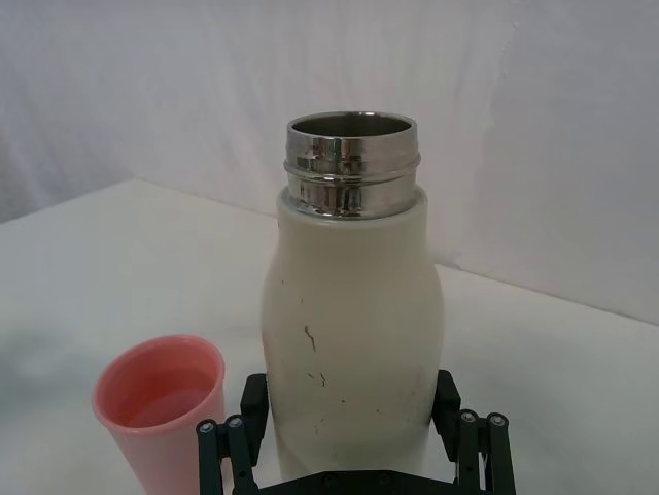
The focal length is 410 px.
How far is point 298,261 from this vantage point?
0.397 feet

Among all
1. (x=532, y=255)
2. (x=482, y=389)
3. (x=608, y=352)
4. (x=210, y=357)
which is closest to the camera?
(x=210, y=357)

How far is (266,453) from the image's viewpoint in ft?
0.896

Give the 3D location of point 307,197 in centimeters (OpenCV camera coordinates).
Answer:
(-0.7, -1.6, 11.3)

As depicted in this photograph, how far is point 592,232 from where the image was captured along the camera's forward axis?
1.226 feet

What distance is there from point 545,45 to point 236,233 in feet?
1.346

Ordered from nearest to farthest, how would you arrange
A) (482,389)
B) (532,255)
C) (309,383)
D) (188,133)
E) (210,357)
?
(309,383), (210,357), (482,389), (532,255), (188,133)

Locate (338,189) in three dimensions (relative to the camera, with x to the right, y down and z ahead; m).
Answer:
(0.001, -0.017, 0.109)

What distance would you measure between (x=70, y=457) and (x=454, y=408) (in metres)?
0.265

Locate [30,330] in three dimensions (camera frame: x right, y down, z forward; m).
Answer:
(-0.292, 0.074, 0.387)

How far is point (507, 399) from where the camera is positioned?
31.0 centimetres

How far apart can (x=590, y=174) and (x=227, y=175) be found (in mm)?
455

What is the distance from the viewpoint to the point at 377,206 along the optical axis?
11.2 cm

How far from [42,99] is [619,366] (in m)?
0.981

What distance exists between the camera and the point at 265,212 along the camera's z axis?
0.593 meters

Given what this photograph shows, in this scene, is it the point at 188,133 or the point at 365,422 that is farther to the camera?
the point at 188,133

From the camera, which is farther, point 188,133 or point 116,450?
point 188,133

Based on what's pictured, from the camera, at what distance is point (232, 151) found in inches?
22.38

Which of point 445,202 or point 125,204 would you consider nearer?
point 445,202

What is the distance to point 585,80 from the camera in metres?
0.326

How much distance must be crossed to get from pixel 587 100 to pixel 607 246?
0.135 meters

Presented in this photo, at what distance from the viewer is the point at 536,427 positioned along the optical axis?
289mm

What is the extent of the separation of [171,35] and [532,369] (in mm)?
572
